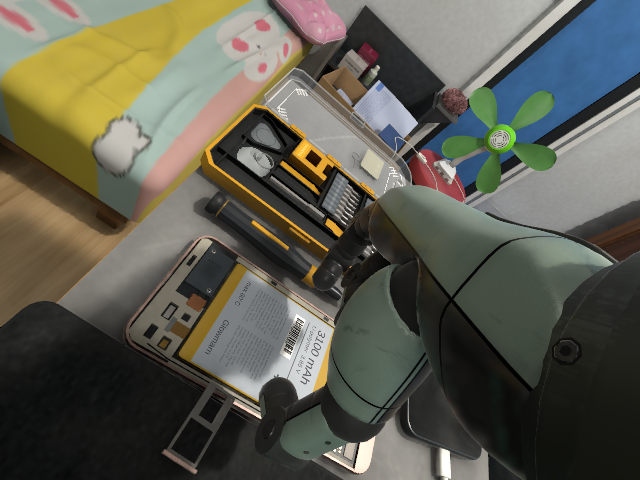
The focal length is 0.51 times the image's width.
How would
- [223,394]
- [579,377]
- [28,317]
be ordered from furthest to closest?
[223,394], [28,317], [579,377]

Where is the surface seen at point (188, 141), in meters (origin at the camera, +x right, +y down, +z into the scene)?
(-0.260, -0.195, 0.668)

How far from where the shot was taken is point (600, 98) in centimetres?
125.7

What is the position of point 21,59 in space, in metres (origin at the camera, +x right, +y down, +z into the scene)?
(-0.492, -0.297, 0.558)

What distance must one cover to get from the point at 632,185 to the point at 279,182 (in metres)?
1.82

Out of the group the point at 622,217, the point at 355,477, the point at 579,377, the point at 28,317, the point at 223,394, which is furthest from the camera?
the point at 622,217

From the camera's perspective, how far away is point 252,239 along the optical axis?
21.7 centimetres

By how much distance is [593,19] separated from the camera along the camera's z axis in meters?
1.12

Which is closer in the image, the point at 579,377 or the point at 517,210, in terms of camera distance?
the point at 579,377

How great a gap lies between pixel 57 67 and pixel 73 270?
0.39 m

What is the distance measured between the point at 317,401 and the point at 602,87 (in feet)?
5.38

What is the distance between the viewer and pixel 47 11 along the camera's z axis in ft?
2.06

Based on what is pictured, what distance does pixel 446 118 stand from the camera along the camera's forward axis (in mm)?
1354

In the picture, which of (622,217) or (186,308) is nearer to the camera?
(186,308)

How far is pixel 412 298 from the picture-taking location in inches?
3.35

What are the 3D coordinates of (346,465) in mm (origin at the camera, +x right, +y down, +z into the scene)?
(15, 124, 186)

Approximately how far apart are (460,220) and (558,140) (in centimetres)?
165.2

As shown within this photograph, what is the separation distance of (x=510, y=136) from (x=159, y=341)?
3.848 feet

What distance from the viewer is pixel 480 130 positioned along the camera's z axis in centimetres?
146.8

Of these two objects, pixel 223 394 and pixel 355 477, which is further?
pixel 355 477

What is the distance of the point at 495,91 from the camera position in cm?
134.9

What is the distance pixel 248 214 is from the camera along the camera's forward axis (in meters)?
0.24

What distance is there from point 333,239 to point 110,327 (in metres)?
0.16
